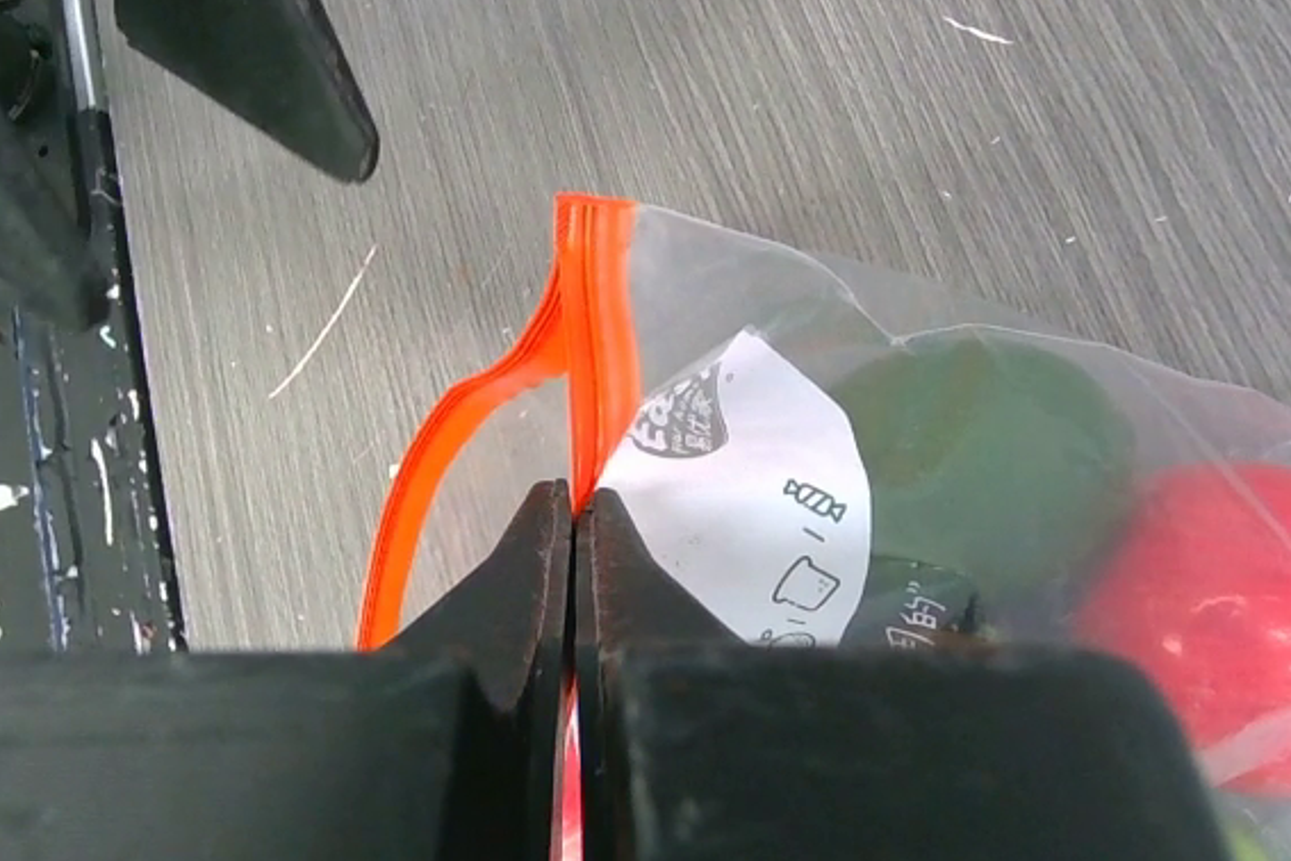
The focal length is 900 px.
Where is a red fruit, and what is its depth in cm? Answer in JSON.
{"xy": [1207, 597], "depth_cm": 26.3}
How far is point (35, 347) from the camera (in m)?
0.43
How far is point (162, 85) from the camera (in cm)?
43.5
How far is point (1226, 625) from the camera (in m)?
0.26
